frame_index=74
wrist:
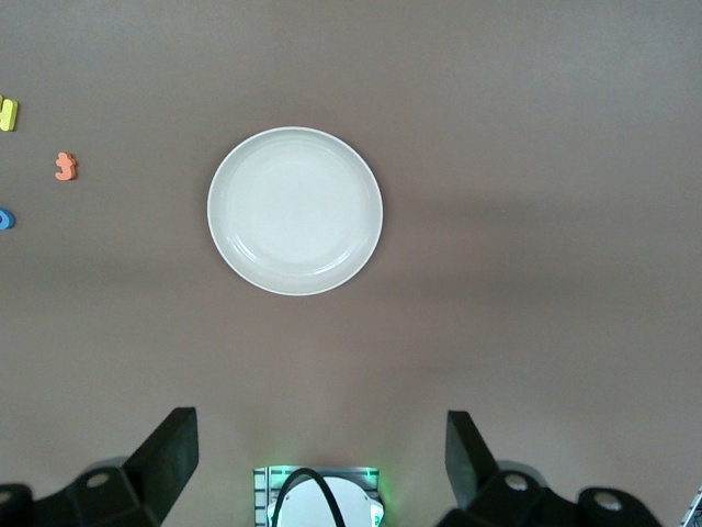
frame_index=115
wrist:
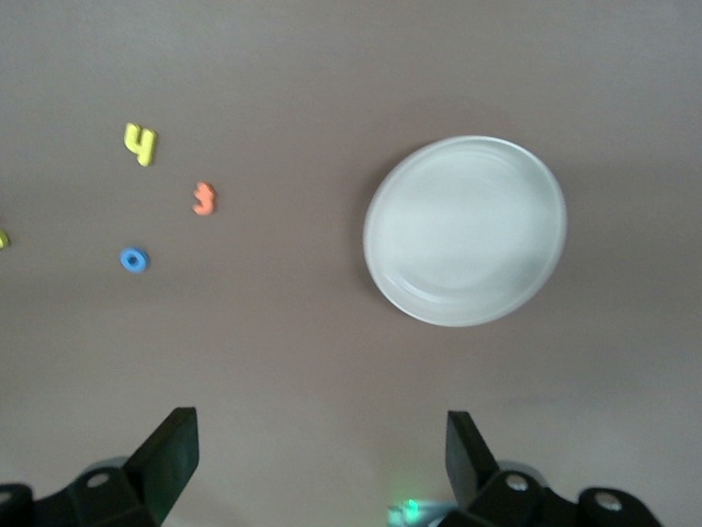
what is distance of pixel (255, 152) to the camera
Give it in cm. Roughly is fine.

Somewhere near 41 cm.

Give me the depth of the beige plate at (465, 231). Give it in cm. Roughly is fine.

44 cm.

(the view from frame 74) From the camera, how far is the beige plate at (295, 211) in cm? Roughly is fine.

Around 50 cm.

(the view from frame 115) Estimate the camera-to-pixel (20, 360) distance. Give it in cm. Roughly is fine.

Pixel (20, 360) sits about 49 cm away.

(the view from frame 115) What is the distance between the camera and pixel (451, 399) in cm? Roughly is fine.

About 53 cm.

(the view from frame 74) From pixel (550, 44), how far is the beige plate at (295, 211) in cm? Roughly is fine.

Somewhere around 33 cm.

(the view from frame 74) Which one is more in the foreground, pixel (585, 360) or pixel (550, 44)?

Pixel (550, 44) is closest.

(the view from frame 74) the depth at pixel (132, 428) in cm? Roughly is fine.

Roughly 62 cm from the viewpoint.

